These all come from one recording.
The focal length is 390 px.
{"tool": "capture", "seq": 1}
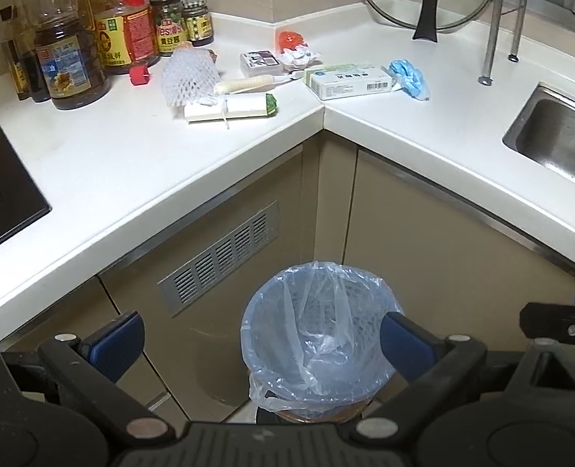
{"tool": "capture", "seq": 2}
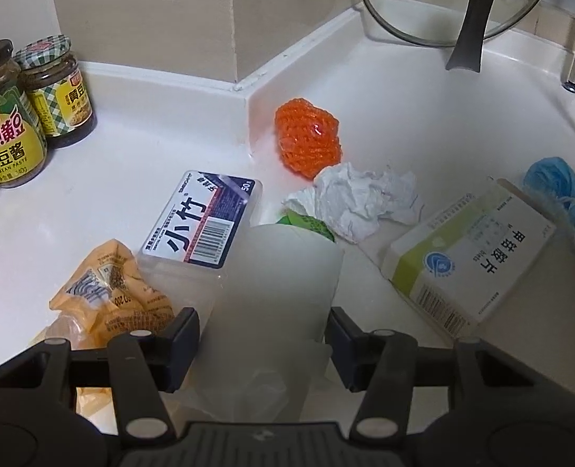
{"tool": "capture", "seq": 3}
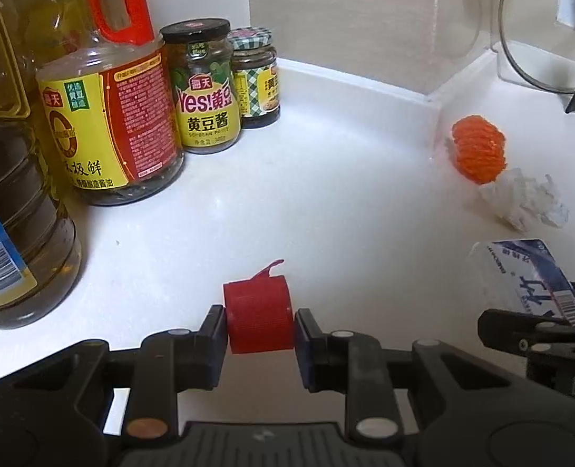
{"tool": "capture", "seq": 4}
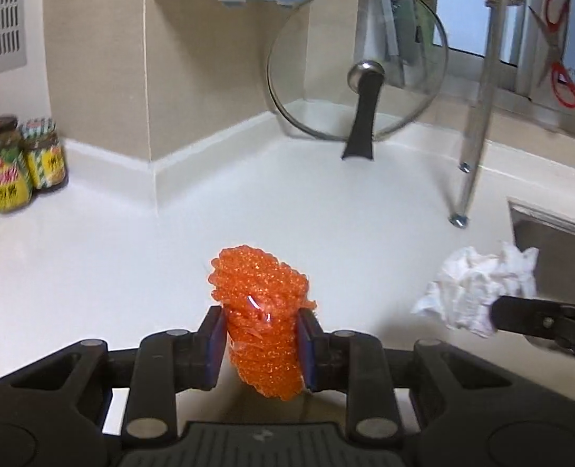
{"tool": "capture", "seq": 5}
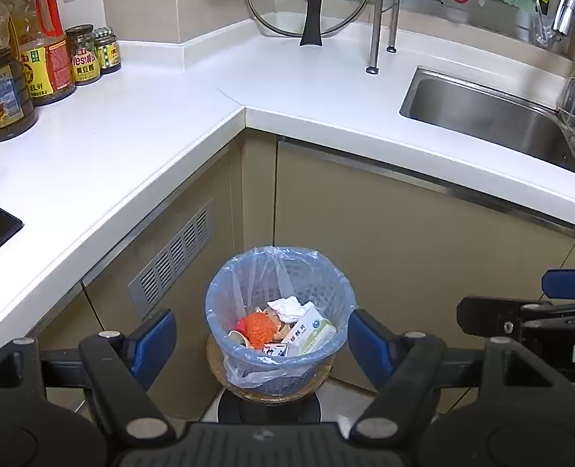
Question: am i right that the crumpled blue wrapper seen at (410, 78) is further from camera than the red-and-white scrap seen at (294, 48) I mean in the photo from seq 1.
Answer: nope

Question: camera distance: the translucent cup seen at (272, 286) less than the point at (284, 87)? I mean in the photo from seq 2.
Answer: yep

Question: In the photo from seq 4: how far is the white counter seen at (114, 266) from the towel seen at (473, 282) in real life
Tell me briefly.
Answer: Just about 33.0 centimetres.

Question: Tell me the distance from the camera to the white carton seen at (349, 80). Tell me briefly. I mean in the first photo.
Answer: Its depth is about 54.5 centimetres.

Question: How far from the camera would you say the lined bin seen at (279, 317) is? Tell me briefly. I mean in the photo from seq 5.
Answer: The lined bin seen at (279, 317) sits about 71.1 centimetres away.

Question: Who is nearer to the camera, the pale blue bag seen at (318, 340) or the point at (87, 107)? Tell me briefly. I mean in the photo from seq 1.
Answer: It's the point at (87, 107).

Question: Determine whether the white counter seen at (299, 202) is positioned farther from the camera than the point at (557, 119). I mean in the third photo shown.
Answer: nope

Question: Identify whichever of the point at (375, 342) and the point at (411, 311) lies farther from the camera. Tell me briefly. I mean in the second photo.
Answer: Probably the point at (411, 311).

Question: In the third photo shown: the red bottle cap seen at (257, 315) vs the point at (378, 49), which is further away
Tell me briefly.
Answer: The point at (378, 49) is further.

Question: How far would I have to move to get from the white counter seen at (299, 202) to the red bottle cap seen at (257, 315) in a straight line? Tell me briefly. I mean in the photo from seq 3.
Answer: About 17.7 centimetres, straight-line.

